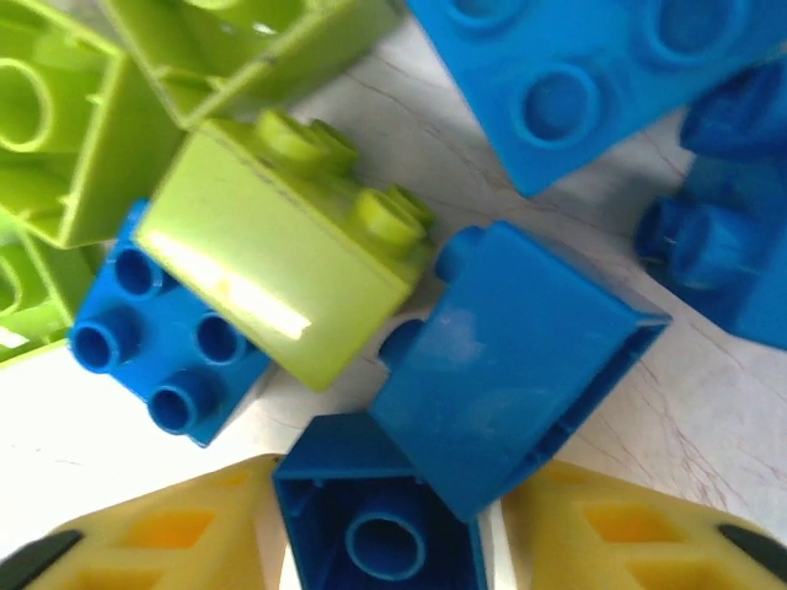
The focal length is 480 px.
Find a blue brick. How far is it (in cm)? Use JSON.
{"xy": [525, 343], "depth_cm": 5.1}
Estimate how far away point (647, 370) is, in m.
0.084
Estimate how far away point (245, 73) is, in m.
0.061
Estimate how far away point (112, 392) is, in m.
0.109
